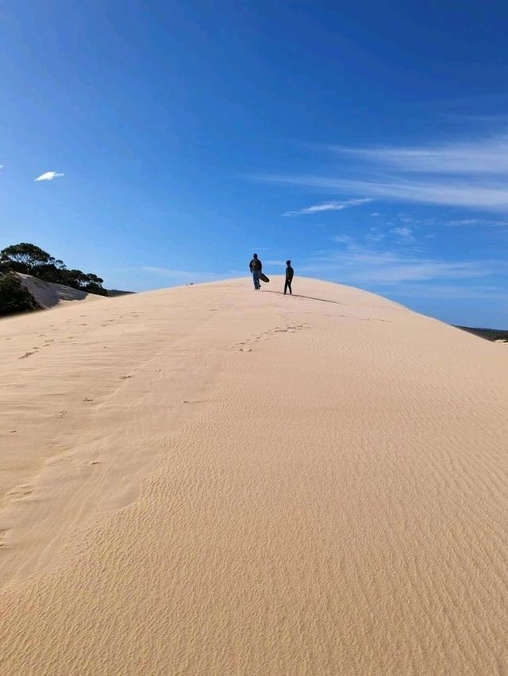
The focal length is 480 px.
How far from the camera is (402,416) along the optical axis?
5.18 metres

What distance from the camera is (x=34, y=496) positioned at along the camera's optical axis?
3.09 m

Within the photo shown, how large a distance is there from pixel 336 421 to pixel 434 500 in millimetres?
1612

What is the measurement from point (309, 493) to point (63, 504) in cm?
162

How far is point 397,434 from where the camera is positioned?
458cm

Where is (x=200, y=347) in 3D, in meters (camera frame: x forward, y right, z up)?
(8.23, -0.92, -0.17)

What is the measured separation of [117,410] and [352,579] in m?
3.06

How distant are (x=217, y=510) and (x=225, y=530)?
224mm

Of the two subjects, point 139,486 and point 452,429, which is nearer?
point 139,486

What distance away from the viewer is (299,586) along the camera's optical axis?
2389 millimetres

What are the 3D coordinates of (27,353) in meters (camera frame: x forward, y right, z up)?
(7.75, -3.68, -0.25)

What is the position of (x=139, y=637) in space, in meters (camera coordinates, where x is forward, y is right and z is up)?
(2.07, -0.50, -1.30)

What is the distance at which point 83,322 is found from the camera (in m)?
11.8

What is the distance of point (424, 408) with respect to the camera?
5625 millimetres

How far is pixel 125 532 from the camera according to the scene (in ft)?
9.05

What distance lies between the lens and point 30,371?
6.20m

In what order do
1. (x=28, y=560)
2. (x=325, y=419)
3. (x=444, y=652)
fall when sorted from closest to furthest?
1. (x=444, y=652)
2. (x=28, y=560)
3. (x=325, y=419)

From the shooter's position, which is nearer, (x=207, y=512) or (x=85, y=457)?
(x=207, y=512)

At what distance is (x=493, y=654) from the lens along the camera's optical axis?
6.76 feet

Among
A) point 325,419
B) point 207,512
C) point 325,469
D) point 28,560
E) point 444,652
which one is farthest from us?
point 325,419

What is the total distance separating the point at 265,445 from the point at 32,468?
1.82 meters

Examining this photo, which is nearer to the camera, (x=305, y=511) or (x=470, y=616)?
(x=470, y=616)

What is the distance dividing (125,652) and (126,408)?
307 cm
